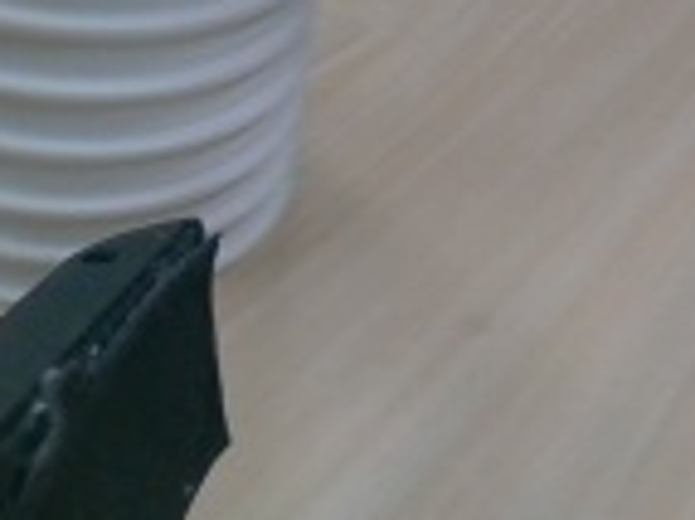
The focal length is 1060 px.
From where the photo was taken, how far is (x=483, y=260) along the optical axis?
0.772 ft

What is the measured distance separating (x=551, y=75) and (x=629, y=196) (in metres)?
0.054

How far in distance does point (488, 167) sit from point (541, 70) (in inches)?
2.06

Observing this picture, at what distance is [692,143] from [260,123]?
136mm

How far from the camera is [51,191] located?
19.0 centimetres

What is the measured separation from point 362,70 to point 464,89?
1.10 inches

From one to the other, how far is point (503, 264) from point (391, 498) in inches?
2.67

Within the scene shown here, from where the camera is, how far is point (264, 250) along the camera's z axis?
229 millimetres

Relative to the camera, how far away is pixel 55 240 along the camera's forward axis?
0.647 ft

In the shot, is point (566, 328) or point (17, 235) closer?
point (17, 235)

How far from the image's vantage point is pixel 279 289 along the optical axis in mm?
221

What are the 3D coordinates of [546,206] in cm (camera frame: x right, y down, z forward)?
(4.9, -1.3, 25.2)

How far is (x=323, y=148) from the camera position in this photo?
10.08 inches

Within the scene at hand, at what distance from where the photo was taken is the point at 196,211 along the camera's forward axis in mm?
205

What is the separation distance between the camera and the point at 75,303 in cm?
8.3

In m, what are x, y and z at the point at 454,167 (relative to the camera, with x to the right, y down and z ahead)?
(0.027, -0.023, 0.258)

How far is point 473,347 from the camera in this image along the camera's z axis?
216mm

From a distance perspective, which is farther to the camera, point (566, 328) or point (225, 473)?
point (566, 328)

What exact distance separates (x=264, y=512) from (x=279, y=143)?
7.4 centimetres

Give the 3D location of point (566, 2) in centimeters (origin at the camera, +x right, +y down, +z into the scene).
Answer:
(7.0, -8.3, 33.0)
